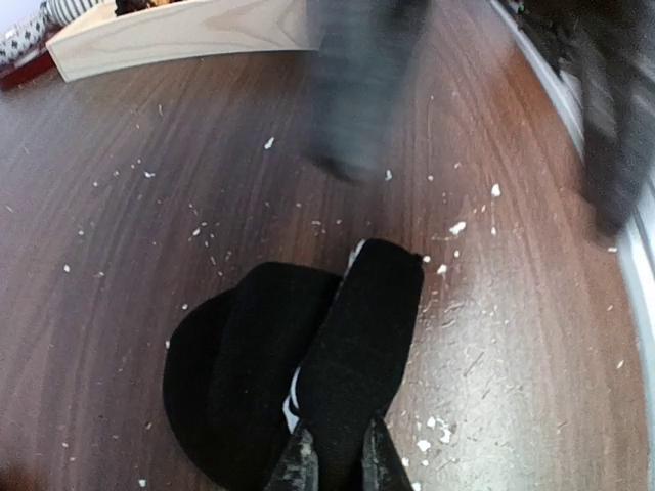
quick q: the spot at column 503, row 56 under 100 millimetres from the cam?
no
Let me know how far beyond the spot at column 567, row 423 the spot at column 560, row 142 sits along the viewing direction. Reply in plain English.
Estimated 74 millimetres.
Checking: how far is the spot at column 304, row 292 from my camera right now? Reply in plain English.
Close to 122 millimetres.
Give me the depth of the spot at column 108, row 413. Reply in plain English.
Approximately 104 millimetres.
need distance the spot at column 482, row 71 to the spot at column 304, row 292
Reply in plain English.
It's about 207 millimetres.
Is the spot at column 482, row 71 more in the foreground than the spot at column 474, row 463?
no
